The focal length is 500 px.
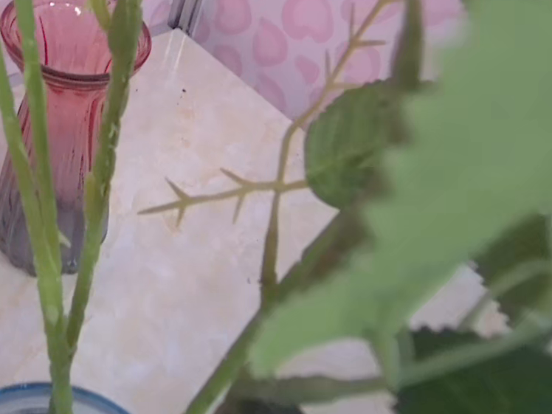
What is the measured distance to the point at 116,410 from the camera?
17.1 cm

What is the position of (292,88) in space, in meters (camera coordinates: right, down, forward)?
(0.021, -0.156, 0.729)

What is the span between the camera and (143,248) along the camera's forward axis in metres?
0.470

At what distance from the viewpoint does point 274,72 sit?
2.398 ft

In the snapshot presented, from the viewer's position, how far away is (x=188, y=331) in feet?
1.456

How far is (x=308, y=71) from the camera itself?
70.2cm

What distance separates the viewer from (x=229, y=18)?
0.732 metres

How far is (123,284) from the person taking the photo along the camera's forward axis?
1.445ft

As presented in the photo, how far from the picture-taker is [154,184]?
523 mm

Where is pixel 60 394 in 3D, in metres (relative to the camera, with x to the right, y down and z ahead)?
(-0.065, 0.054, 0.150)

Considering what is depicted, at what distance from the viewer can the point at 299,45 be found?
27.21 inches
